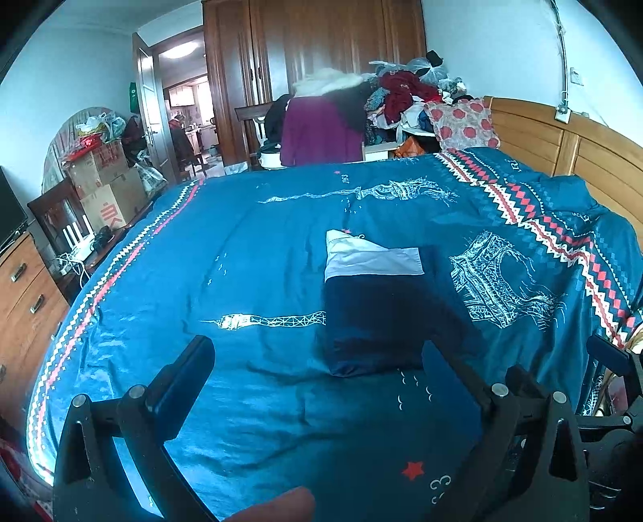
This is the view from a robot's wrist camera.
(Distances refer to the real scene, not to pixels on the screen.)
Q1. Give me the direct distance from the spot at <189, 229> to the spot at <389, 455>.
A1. 85.7 cm

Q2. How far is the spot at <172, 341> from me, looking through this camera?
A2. 40.6 cm

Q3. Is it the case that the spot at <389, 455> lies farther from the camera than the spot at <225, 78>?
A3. nope

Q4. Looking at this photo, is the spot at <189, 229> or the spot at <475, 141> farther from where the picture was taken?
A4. the spot at <475, 141>

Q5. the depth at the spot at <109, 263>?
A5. 60.4 cm

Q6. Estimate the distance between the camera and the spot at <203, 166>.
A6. 370.7 cm

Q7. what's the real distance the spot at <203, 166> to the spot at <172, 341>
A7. 418.9 cm

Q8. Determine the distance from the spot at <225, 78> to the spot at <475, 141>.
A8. 201.0 cm

